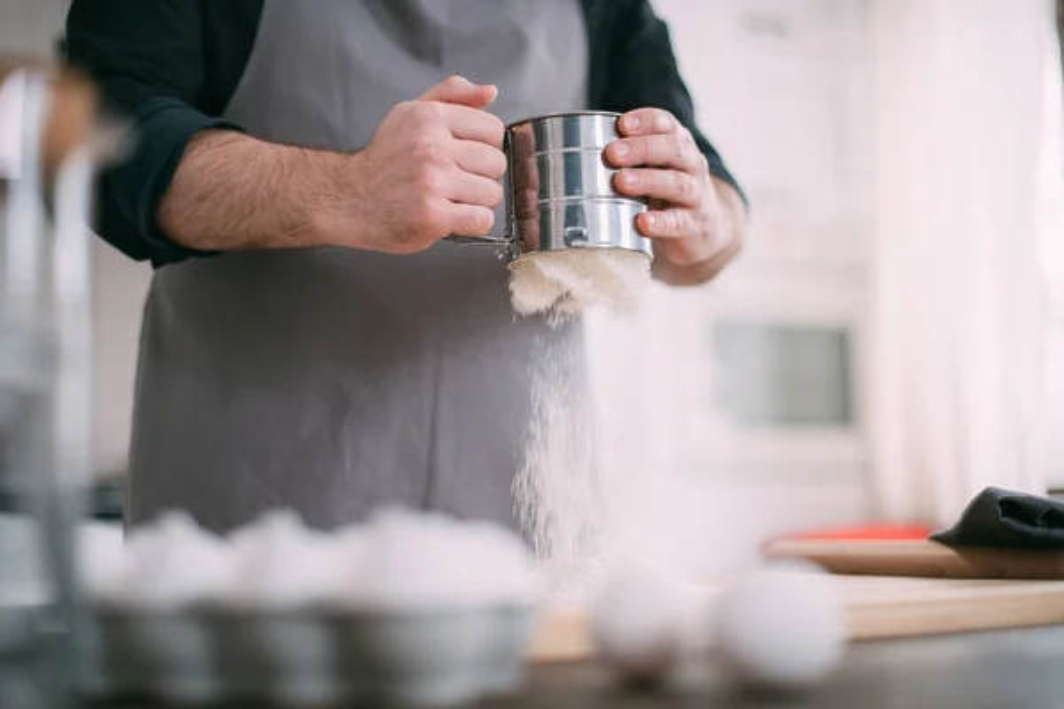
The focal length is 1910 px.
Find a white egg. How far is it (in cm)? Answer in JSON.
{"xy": [781, 628], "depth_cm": 67.9}
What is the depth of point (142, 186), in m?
0.945
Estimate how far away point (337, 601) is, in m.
0.632
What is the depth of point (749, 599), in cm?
68.7
